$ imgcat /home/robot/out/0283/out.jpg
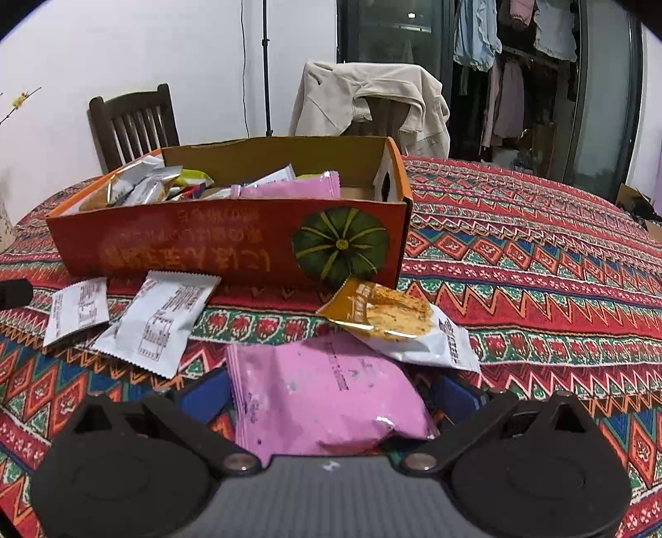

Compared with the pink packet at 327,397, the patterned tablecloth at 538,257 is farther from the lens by one hundred thirty-two millimetres.
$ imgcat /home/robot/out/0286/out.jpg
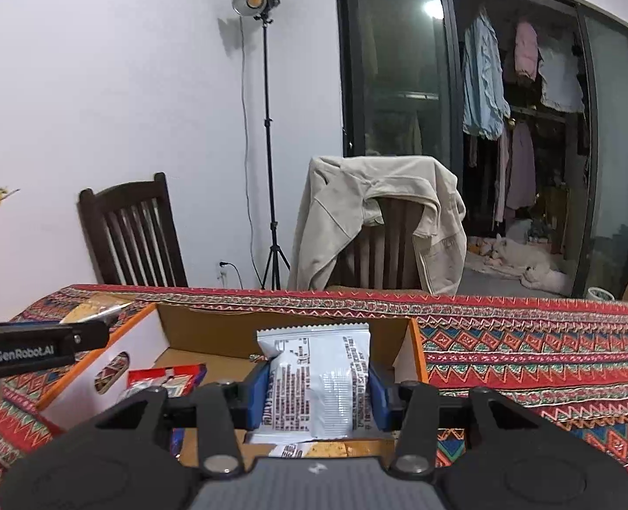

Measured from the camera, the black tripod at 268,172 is one thousand six hundred eighty-eight millimetres away.
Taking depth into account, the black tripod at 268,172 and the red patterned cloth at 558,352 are one thousand five hundred sixty-nine millimetres apart.
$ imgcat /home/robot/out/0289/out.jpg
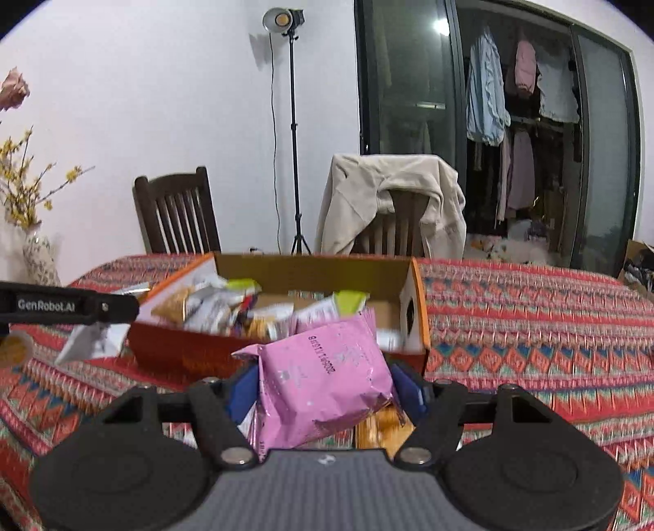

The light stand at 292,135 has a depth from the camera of one thousand six hundred six millimetres.
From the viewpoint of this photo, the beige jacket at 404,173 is one thousand thirty-six millimetres away.
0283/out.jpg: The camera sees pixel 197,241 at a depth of one hundred ninety millimetres.
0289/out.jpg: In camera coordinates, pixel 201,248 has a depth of one thousand one hundred thirty-two millimetres.
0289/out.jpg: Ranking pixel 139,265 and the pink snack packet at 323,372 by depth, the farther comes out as pixel 139,265.
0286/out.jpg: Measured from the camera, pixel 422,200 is nine hundred seventy-two millimetres away.
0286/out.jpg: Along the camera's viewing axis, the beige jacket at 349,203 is one thousand thirty-five millimetres out.
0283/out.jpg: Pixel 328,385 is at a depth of one hundred twenty-nine millimetres.
